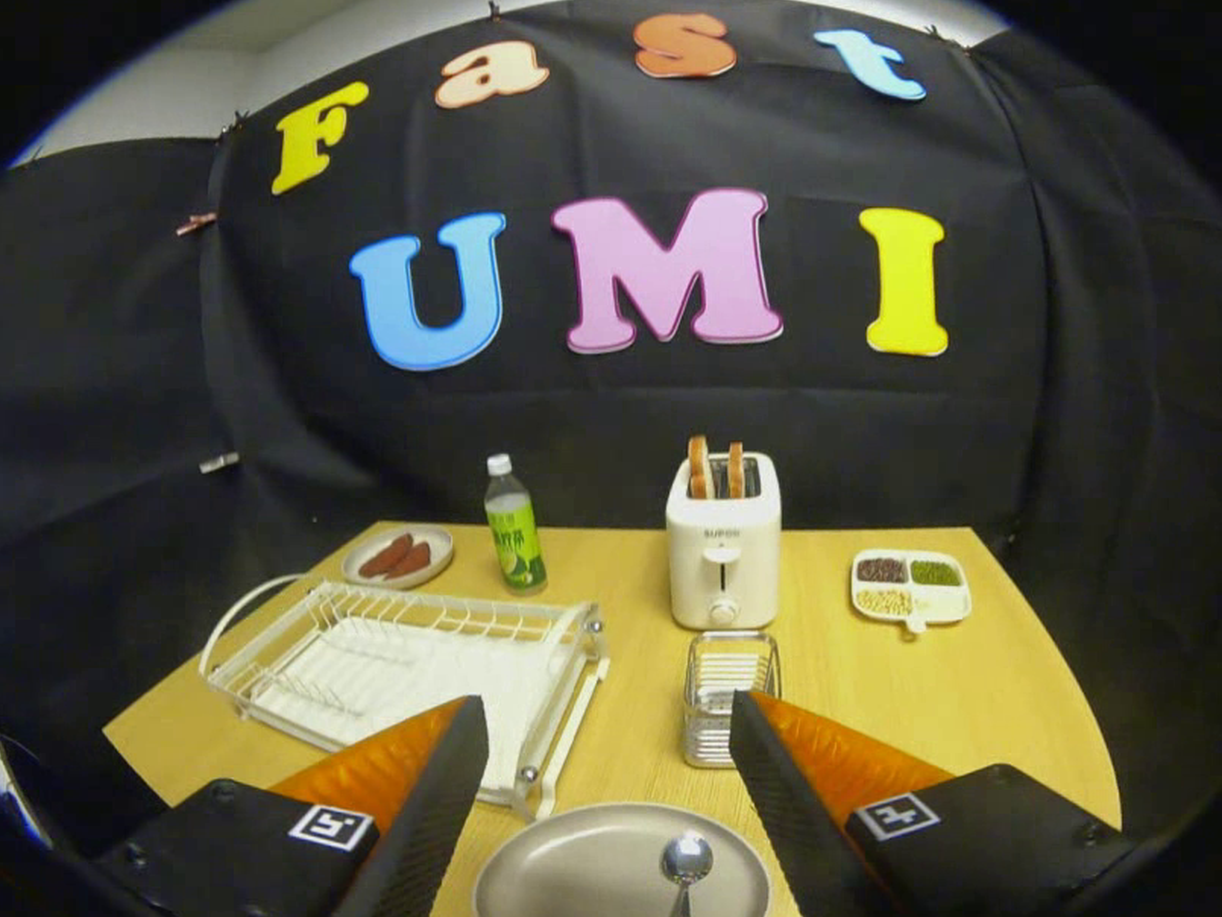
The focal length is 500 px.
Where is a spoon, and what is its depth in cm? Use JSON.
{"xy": [689, 855], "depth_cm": 26.3}
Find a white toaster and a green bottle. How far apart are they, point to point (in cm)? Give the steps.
White toaster: pixel (723, 529), depth ≈ 48.2 cm
Green bottle: pixel (507, 503), depth ≈ 60.7 cm
Difference across the image ≈ 24.1 cm
Depth difference = 60.7 − 48.2 = 12.5 cm
Straight-line distance = √(difference across the image² + depth difference²) = √(24.1² + 12.5²) = 27.1 cm
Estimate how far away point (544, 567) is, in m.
0.733
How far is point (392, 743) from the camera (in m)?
0.103
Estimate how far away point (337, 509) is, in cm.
102.1
